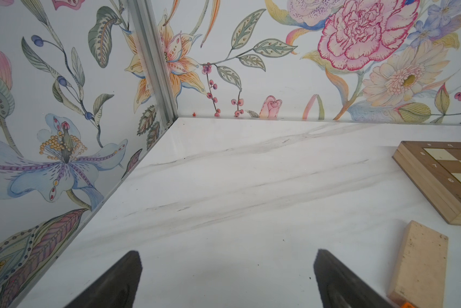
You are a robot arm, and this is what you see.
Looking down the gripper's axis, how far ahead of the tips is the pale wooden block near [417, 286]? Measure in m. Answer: Roughly 0.032m
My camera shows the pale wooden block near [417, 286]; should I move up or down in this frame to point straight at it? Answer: Down
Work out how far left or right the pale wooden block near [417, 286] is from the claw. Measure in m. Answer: Right: 0.166m
